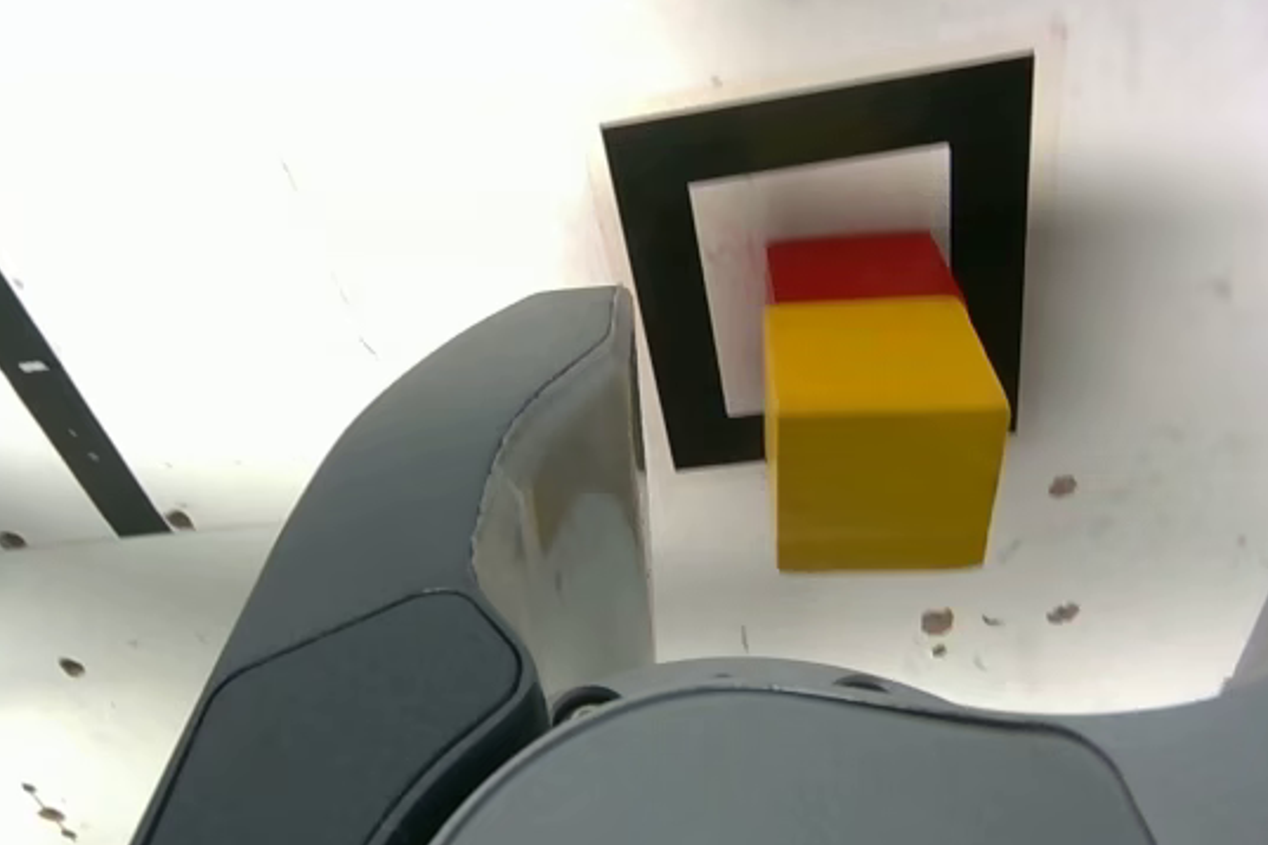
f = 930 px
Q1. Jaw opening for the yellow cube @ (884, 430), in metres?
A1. 0.042 metres

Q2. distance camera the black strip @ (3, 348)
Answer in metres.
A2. 0.264 metres

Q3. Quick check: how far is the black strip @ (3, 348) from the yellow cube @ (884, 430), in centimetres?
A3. 24.7 centimetres

